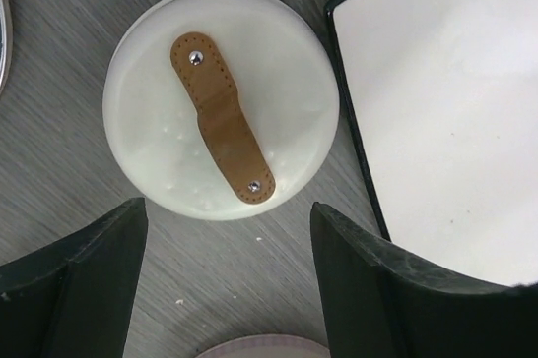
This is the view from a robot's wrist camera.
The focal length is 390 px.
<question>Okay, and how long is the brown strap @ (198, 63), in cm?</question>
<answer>~8.1 cm</answer>
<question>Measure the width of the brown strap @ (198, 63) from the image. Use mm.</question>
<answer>~17 mm</answer>
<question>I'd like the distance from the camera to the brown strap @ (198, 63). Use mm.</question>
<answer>~154 mm</answer>
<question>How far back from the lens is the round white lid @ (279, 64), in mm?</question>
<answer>~160 mm</answer>
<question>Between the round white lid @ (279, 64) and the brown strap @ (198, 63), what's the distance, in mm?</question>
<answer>~33 mm</answer>
